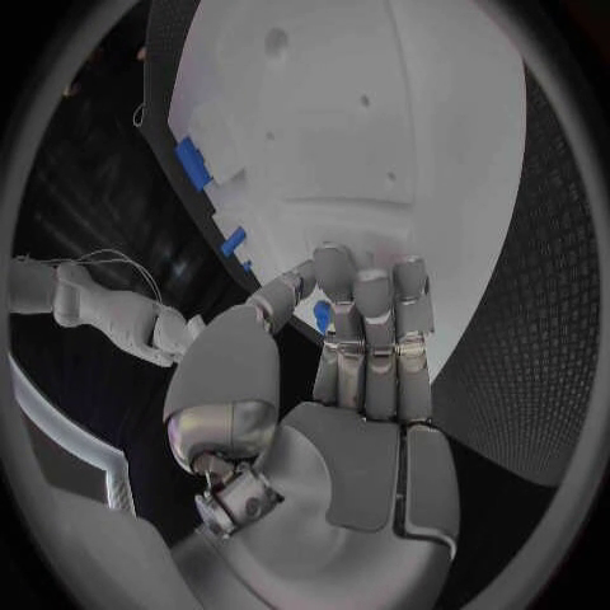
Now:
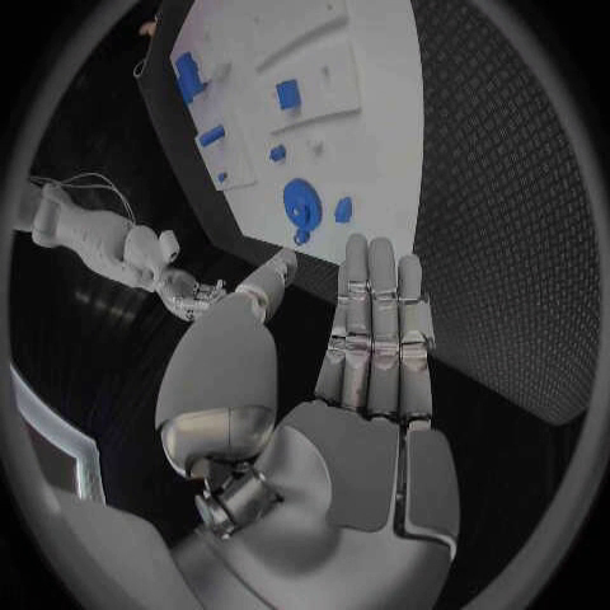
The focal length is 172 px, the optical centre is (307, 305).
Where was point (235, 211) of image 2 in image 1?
[261, 281]
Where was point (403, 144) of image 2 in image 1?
[441, 333]
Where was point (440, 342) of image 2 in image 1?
[448, 426]
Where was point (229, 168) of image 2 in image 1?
[254, 258]
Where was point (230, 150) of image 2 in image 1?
[254, 249]
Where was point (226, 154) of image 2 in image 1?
[250, 250]
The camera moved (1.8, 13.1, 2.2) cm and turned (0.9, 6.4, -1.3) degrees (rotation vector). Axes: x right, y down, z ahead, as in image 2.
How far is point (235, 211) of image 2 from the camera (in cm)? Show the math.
Same point in image 1: (261, 281)
Lens distortion: too large to triangulate
Depth by eye: about 35.1 cm
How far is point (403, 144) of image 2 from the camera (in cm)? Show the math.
Same point in image 1: (441, 333)
Lens distortion: too large to triangulate
Depth by eye: about 10.7 cm
